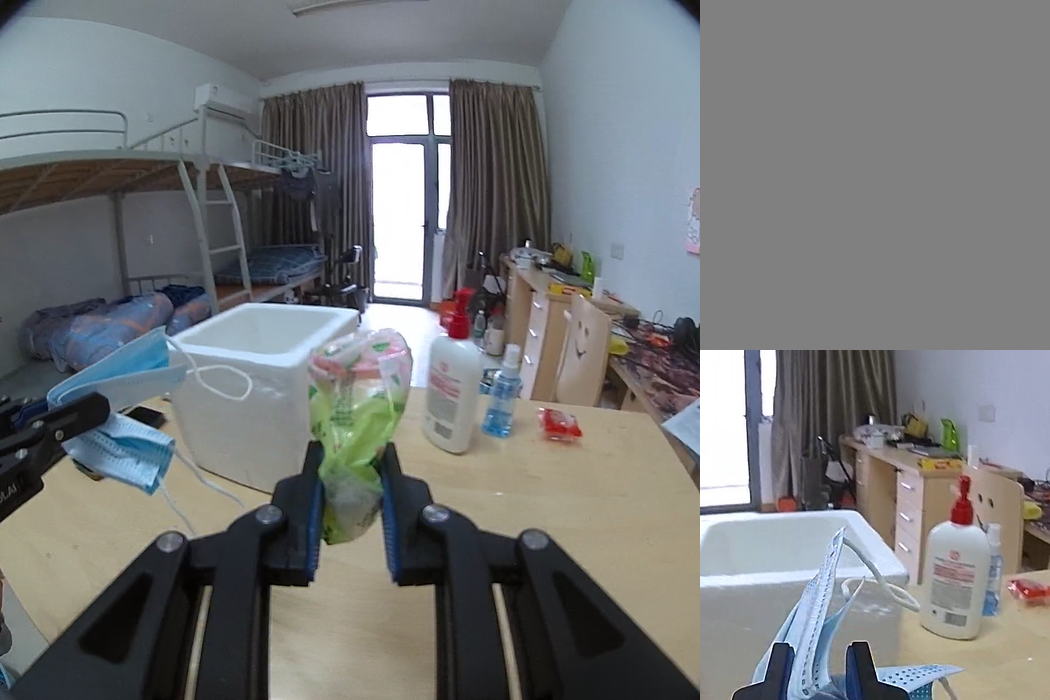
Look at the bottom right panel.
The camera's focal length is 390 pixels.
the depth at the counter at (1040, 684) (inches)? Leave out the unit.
15.1
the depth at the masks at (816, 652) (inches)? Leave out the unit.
4.4
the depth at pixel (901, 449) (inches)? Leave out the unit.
101.4
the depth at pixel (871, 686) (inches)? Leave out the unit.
3.6
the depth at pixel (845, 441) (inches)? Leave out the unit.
125.5
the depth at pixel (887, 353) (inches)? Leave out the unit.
135.7
